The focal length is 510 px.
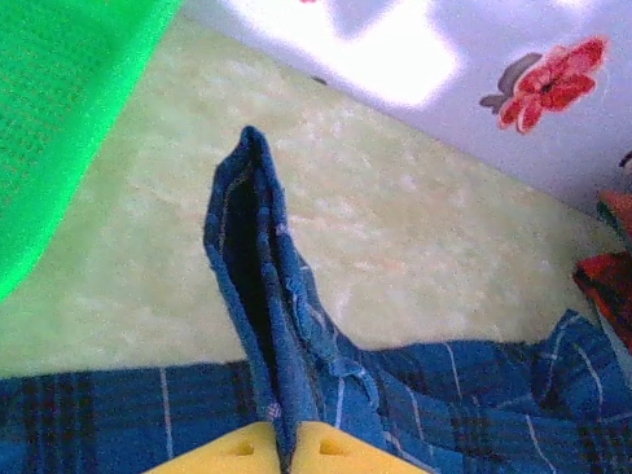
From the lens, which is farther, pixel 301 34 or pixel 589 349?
pixel 301 34

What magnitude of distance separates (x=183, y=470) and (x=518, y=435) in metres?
0.368

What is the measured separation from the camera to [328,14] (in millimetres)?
490

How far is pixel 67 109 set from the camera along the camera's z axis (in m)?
0.376

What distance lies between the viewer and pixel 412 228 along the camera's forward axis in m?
0.499

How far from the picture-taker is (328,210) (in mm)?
459

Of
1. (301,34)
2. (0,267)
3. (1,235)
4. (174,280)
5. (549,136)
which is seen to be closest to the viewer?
(0,267)

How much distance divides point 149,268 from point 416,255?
24.9cm

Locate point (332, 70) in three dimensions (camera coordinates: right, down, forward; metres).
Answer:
(0.016, -0.172, 0.537)

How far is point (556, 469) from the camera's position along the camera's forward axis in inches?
14.18

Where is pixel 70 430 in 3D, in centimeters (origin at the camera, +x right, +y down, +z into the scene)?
(-13.6, 10.7, 26.7)

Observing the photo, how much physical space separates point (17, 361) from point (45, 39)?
0.262 meters

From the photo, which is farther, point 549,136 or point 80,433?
point 549,136

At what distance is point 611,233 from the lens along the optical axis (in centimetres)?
67.4

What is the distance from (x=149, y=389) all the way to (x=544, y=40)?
45.9cm

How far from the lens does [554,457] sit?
370mm

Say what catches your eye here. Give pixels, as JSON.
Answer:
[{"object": "blue cloth", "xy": [262, 275]}]

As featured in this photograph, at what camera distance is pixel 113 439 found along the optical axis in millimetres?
274
